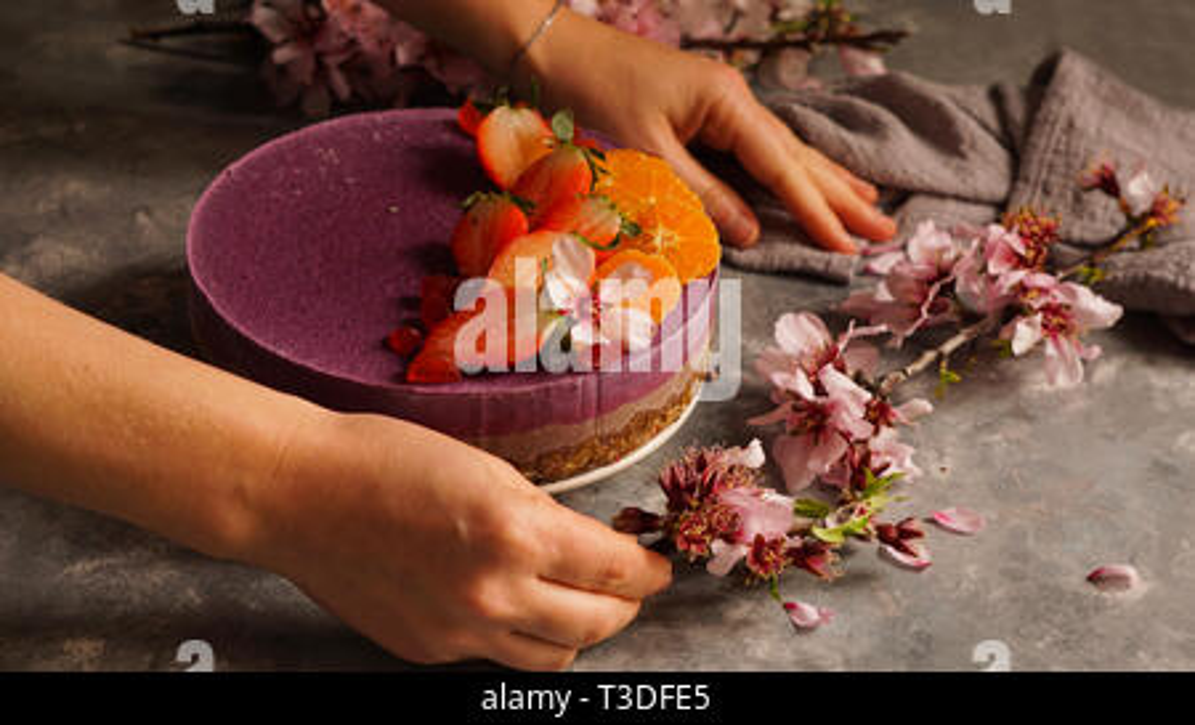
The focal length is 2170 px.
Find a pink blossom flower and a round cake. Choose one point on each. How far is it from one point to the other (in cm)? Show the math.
Pink blossom flower: pixel (819, 428), depth ≈ 77.6 cm
Round cake: pixel (362, 280), depth ≈ 78.2 cm
Difference in the image plane ≈ 17.2 cm
Depth difference = 78.2 - 77.6 = 0.6 cm
Total distance = sqrt(difference in the image plane^2 + depth difference^2) = sqrt(17.2^2 + 0.6^2) = 17.2 cm
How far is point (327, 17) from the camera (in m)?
0.954
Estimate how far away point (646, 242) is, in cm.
78.0
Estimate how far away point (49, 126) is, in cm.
95.2
